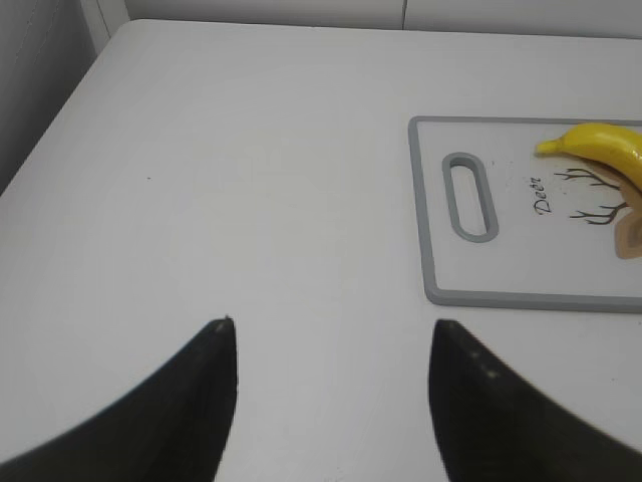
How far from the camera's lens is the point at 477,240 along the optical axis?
1.378 feet

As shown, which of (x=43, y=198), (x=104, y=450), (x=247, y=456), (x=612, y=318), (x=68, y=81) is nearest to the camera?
(x=104, y=450)

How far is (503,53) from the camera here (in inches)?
24.24

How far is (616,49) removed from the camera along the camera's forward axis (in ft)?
2.031

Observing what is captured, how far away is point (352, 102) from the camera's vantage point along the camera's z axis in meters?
0.556

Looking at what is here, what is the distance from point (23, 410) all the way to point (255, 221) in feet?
0.715

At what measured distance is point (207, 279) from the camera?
1.311 feet

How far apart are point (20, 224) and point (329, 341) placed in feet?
0.973

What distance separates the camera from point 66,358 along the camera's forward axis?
35.5cm

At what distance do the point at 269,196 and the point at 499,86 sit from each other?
1.004ft

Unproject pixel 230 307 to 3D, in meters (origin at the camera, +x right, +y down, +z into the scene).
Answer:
(-0.073, 0.063, 0.383)

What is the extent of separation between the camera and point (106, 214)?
0.447m

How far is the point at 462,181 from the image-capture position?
1.547 feet

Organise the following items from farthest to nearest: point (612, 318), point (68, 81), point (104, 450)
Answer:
point (68, 81)
point (612, 318)
point (104, 450)

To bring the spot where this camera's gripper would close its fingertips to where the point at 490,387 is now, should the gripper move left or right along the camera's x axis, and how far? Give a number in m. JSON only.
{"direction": "right", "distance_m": 0.027}

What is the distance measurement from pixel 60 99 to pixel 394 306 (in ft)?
1.724

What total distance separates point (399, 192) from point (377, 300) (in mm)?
123

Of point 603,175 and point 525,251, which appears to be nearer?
point 525,251

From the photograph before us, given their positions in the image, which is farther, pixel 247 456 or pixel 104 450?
pixel 247 456

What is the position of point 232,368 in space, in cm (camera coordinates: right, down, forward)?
(-2.1, 3.3, 11.4)

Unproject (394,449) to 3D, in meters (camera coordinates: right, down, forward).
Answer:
(0.045, 0.142, 0.316)

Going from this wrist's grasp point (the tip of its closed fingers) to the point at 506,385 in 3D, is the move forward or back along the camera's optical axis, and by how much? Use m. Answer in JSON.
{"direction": "back", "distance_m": 0.033}

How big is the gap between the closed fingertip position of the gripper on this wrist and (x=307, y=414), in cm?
23.0

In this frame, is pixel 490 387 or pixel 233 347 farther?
pixel 233 347

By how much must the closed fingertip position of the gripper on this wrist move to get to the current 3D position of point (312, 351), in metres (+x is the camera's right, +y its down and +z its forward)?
(-0.010, 0.059, 0.238)

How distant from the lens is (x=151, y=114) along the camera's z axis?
0.545m

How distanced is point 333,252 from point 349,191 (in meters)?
0.075
